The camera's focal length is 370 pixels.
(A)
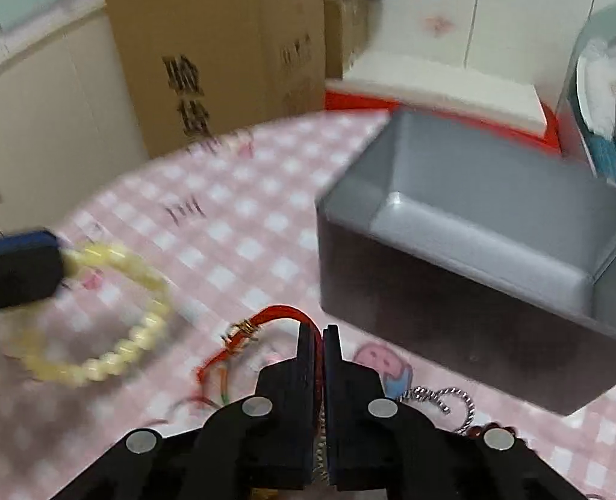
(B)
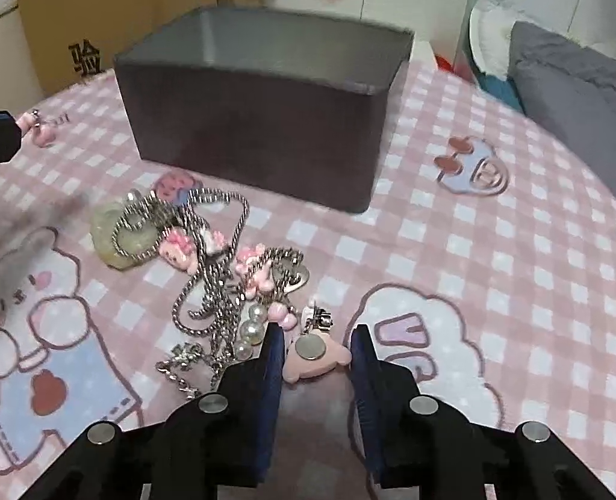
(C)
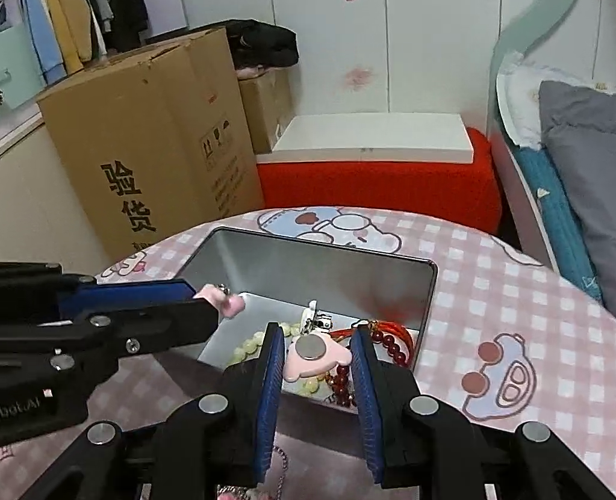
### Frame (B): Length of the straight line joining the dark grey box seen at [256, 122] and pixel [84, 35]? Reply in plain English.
About 830 mm.

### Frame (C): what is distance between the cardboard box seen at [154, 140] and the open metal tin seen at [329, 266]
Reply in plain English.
Looks like 668 mm.

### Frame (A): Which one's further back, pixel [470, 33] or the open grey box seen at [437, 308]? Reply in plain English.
My answer is pixel [470, 33].

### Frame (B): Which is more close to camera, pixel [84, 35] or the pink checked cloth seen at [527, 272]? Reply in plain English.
The pink checked cloth seen at [527, 272] is closer.

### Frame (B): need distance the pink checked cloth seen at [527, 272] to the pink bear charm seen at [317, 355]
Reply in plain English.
Looks like 114 mm.

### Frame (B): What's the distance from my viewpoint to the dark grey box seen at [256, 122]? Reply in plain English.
That's 158 mm.

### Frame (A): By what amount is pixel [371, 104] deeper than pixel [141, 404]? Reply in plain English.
By about 877 mm.

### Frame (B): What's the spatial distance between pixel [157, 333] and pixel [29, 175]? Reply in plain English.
I'd say 166 mm.

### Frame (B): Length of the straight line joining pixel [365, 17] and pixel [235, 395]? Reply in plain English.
I'd say 1418 mm.

